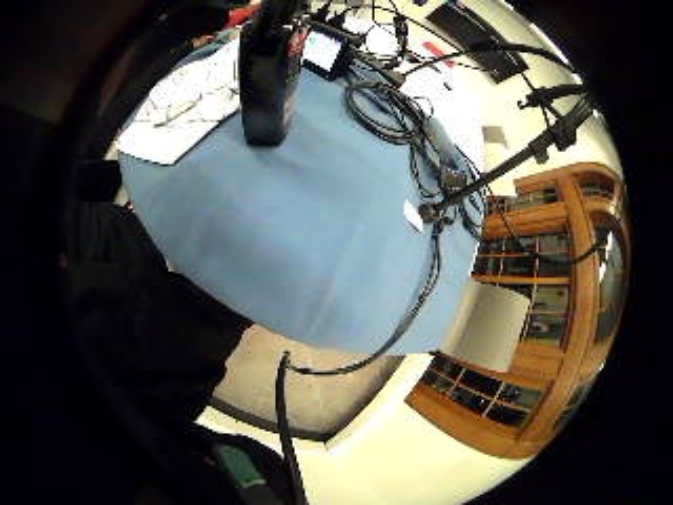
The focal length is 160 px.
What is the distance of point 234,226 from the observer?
156 millimetres
